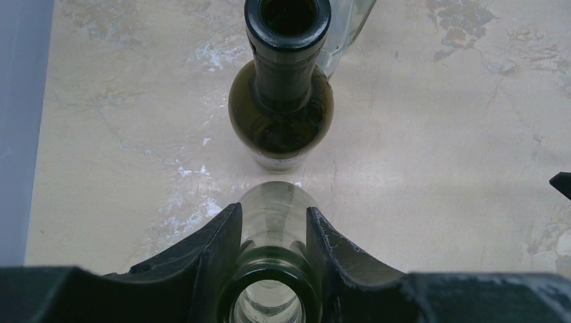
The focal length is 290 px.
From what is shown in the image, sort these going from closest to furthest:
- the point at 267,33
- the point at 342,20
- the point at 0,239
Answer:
the point at 267,33
the point at 342,20
the point at 0,239

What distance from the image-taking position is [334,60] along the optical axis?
0.738 ft

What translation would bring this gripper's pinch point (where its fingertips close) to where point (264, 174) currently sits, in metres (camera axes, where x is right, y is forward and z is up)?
(-0.025, 0.234, 0.009)

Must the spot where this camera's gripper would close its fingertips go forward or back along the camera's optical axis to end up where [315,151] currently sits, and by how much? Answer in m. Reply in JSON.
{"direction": "forward", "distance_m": 0.240}

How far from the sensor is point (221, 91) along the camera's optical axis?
1.282 ft

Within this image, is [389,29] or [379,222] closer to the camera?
[379,222]

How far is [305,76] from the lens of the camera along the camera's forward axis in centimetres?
12.5

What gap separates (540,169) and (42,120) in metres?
0.68

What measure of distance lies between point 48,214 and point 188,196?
179 millimetres

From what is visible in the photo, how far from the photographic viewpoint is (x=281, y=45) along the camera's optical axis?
0.314 feet

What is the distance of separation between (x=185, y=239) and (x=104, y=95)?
0.38 m

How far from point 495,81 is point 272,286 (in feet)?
1.49

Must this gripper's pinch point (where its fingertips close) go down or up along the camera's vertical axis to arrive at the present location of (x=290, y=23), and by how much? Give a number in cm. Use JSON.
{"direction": "up", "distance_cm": 7.3}

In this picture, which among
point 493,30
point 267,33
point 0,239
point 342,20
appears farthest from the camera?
point 493,30

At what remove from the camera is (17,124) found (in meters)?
0.38

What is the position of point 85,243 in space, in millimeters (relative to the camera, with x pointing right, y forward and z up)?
(-259, 365, -102)

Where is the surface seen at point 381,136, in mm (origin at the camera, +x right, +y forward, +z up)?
(125, 394, 36)

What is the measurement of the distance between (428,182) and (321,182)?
145 millimetres

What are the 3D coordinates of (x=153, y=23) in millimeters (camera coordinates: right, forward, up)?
(-187, 397, 191)

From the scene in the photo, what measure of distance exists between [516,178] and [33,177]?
0.65m

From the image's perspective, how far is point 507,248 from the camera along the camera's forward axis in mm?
385

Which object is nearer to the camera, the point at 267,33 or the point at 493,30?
the point at 267,33

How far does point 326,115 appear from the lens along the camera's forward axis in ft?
0.67

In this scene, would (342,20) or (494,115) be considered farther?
(494,115)

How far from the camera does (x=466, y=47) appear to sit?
16.20 inches

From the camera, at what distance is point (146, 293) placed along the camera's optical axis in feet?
0.15

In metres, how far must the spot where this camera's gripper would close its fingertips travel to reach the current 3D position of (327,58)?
0.12
